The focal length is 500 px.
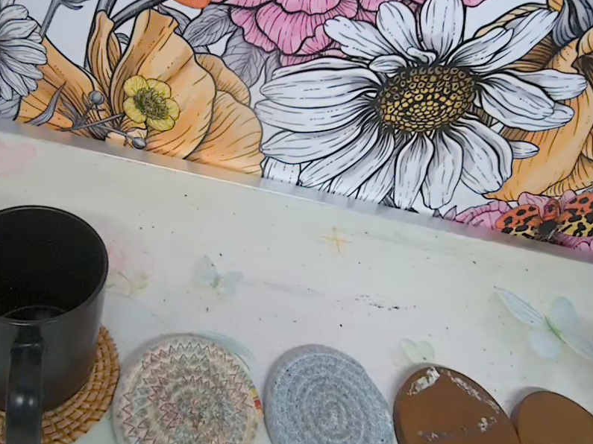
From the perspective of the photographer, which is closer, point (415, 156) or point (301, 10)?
point (301, 10)

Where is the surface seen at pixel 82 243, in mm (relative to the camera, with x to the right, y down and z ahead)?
(-135, 12, 308)

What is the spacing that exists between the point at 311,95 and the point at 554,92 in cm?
26.2

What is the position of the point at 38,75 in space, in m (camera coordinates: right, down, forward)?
(-0.260, -0.137, 0.492)

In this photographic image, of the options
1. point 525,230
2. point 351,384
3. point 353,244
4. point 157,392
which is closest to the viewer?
point 157,392

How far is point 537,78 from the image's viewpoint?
0.541 metres

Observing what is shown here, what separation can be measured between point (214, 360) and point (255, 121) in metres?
0.261

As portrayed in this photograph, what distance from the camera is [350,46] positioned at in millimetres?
499

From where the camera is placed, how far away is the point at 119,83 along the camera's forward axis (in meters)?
0.506

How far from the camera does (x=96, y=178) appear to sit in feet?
1.570

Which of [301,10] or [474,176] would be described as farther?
[474,176]

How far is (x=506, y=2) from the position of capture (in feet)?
1.593

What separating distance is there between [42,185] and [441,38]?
1.319 ft

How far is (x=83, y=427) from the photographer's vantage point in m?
0.318

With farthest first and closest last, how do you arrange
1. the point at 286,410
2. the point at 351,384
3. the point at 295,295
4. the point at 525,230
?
the point at 525,230, the point at 295,295, the point at 351,384, the point at 286,410

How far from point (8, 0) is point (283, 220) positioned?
1.051ft

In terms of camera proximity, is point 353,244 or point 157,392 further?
point 353,244

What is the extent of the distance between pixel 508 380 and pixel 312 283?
0.204 metres

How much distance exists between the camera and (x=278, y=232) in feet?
1.699

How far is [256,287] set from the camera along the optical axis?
18.01 inches

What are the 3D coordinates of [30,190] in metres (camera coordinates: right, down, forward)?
(-0.241, -0.027, 0.442)

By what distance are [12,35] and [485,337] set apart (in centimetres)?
53.6

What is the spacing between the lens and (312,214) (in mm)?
557
